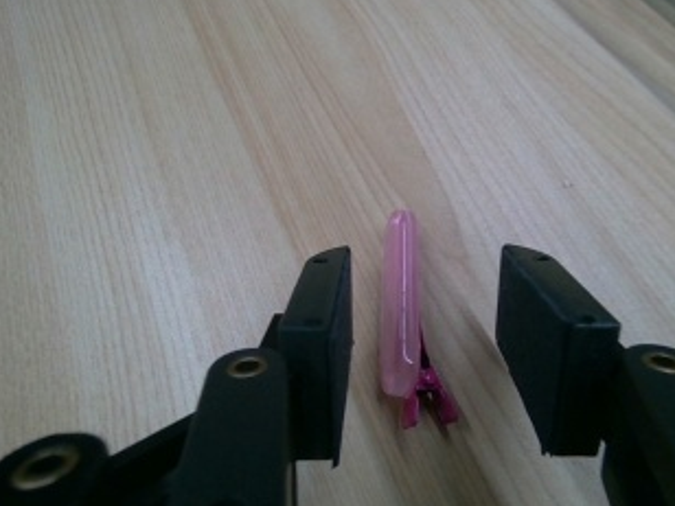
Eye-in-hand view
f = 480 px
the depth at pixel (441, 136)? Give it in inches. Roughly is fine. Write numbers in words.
Six inches.
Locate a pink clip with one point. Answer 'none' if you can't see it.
(404, 318)
